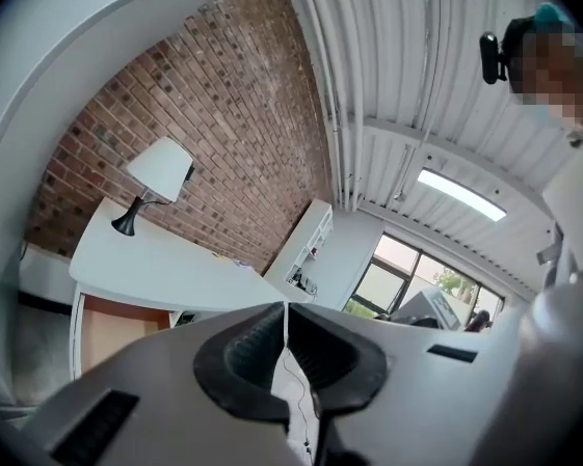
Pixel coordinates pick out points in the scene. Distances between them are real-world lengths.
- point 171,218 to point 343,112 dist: 1.85 metres
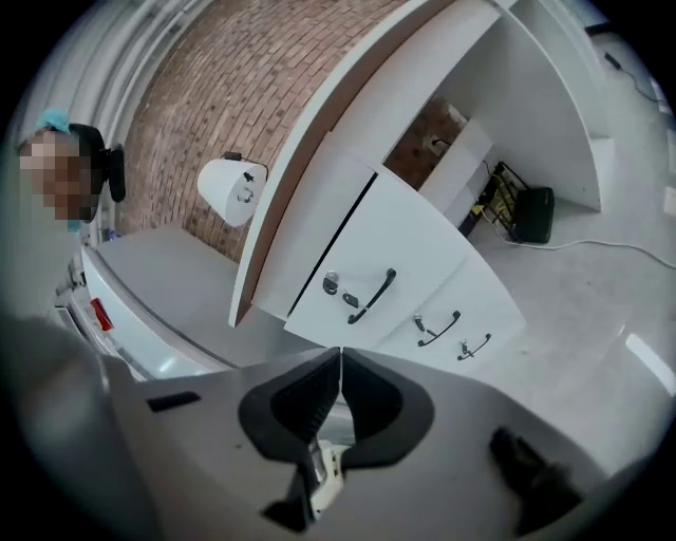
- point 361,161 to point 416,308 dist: 0.24 metres
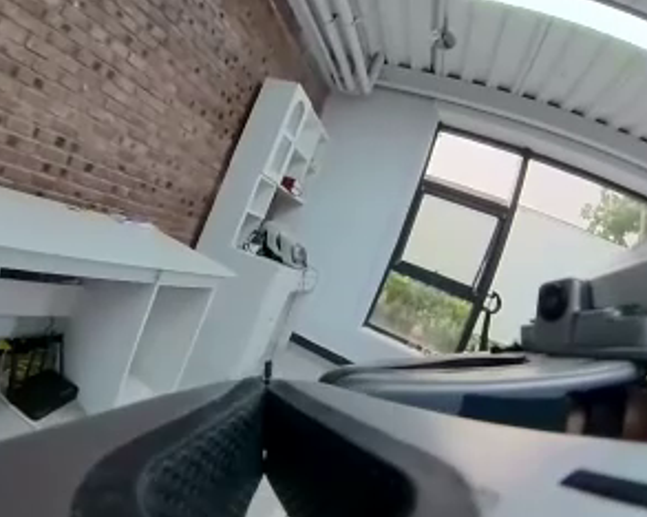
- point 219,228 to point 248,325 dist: 0.66 metres
